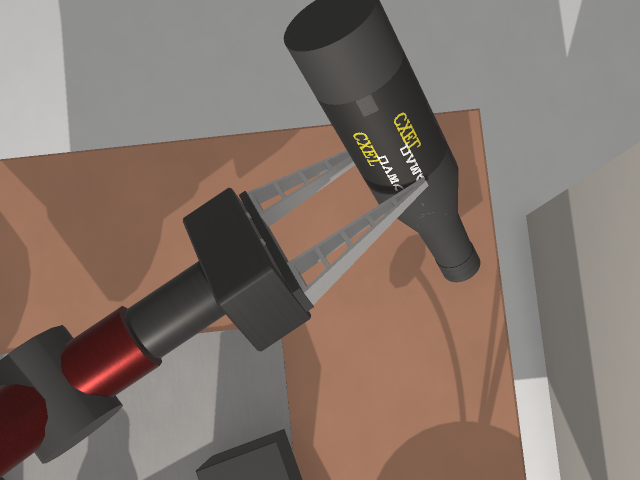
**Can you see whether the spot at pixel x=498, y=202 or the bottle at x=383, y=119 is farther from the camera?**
spot at pixel x=498, y=202

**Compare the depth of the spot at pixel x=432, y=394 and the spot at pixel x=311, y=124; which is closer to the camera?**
spot at pixel x=432, y=394

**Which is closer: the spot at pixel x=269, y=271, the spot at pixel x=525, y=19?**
spot at pixel x=269, y=271

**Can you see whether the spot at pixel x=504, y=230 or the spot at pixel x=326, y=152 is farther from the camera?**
spot at pixel x=504, y=230

